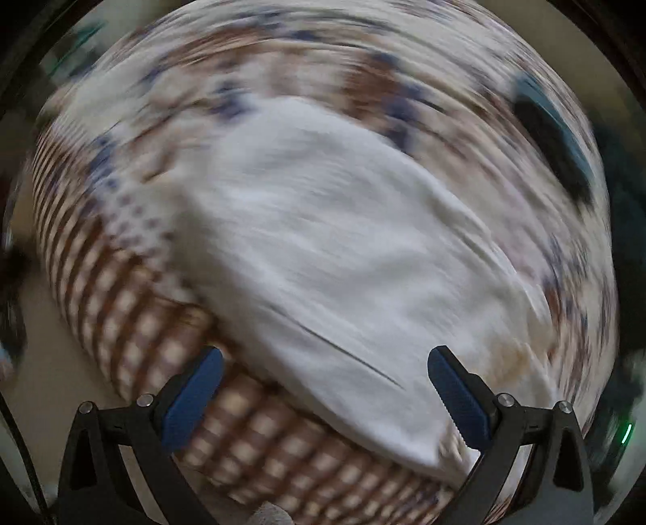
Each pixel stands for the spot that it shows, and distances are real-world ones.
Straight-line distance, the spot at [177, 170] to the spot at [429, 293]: 24.5 centimeters.
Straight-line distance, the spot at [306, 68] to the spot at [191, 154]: 17.0 centimeters.
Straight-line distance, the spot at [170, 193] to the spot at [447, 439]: 34.5 centimeters.
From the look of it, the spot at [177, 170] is 17.1 centimeters from the camera.
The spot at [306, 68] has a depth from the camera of 21.1 centimeters.
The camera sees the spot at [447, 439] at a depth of 19.0 centimeters.
